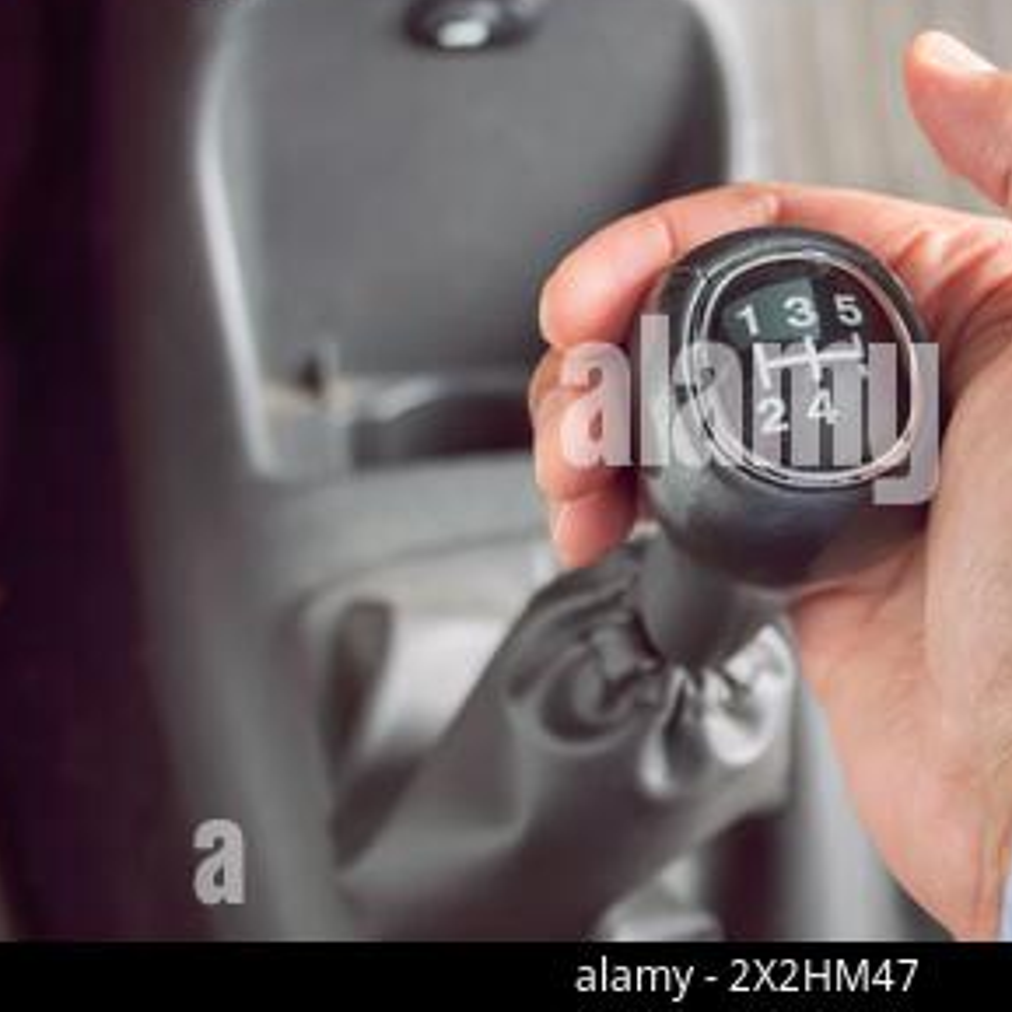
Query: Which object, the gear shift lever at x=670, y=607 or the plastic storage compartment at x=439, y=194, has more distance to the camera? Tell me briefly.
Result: The plastic storage compartment, by depth.
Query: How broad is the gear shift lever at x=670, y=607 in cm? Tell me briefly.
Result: Just about 4.7 centimeters.
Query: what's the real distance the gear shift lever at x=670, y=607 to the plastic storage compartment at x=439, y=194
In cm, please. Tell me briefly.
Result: Around 18.4 centimeters, point to point.
